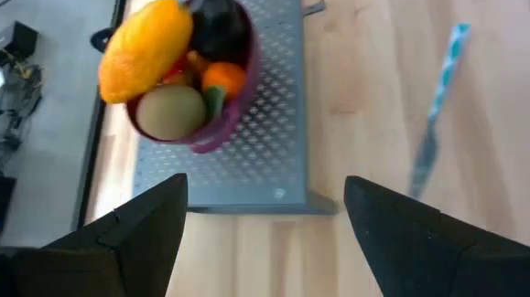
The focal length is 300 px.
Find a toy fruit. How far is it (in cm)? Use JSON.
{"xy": [148, 42], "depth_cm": 21.8}
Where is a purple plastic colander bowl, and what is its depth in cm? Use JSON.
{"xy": [207, 138], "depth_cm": 24.7}
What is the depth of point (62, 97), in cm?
230.0
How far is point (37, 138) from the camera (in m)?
2.292
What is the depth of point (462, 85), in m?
0.340
